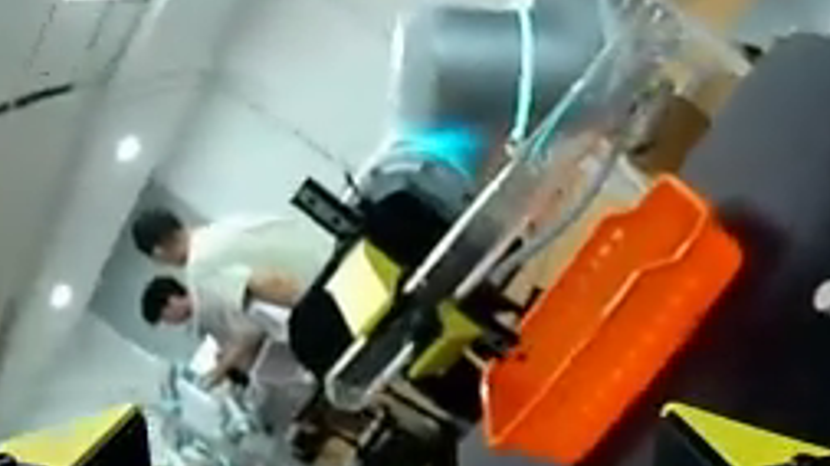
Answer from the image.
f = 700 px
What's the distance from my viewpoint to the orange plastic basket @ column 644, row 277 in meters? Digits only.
0.556
